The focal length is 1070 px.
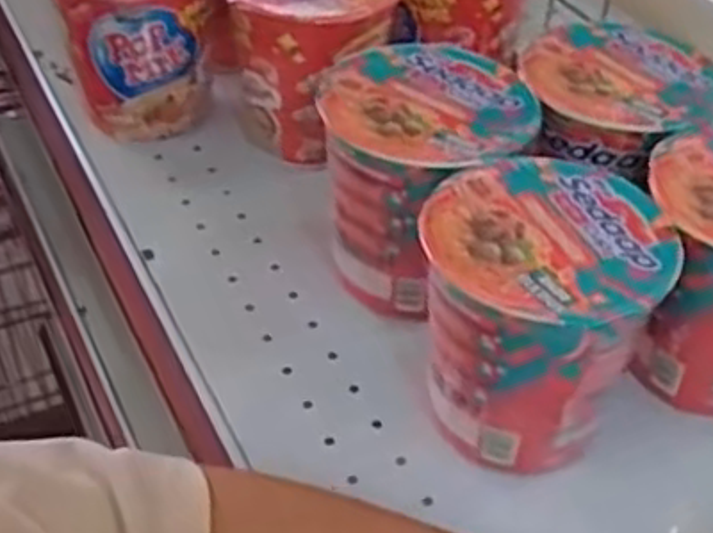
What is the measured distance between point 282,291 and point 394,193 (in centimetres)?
10.5

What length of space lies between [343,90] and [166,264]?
0.144 metres

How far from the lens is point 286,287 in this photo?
1.872 ft

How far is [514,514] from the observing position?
479 millimetres

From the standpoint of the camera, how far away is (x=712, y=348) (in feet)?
1.582

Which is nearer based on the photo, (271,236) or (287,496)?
(287,496)

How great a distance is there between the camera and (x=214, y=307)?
22.42 inches

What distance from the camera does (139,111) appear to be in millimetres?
641

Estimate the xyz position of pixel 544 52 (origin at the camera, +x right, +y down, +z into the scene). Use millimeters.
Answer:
(99, -112, 559)

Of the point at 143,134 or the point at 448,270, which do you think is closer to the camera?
the point at 448,270

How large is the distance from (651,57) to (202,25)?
255 millimetres

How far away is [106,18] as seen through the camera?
0.591 m

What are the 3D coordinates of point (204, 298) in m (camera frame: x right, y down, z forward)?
(-0.081, 0.017, 0.574)

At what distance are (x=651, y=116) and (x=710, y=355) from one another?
0.400 ft

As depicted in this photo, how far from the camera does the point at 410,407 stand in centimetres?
50.4

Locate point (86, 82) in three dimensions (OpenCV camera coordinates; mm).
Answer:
(-160, -109, 641)

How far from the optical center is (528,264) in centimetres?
43.0

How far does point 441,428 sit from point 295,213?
0.176 metres

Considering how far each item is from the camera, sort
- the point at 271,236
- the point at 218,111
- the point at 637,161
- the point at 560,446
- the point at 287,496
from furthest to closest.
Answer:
the point at 218,111
the point at 271,236
the point at 637,161
the point at 560,446
the point at 287,496

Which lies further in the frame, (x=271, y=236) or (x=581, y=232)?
(x=271, y=236)

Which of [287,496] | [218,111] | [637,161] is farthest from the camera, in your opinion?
[218,111]

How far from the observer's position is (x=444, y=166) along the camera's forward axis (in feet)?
1.563

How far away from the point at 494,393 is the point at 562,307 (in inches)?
2.24
